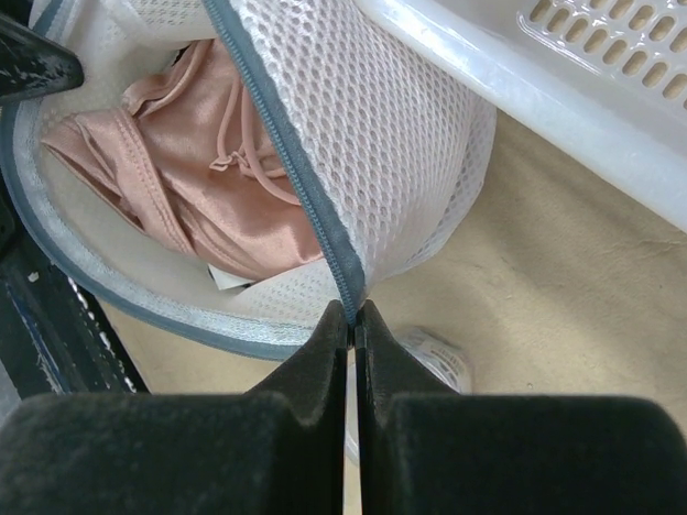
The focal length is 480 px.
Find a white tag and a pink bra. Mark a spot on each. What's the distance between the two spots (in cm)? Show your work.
White tag: pixel (226, 281), depth ≈ 19.5 cm
Pink bra: pixel (142, 149), depth ≈ 18.8 cm
Offset across the image ≈ 6.2 cm
Depth offset = 19.5 - 18.8 = 0.7 cm
Distance = sqrt(offset across the image^2 + depth offset^2) = sqrt(6.2^2 + 0.7^2) = 6.2 cm
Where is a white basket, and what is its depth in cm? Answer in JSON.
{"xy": [657, 75], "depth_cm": 19.7}
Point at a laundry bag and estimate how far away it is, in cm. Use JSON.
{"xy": [378, 127], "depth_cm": 12.8}
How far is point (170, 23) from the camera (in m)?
0.177
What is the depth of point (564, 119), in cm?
12.2
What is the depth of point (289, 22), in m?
0.119
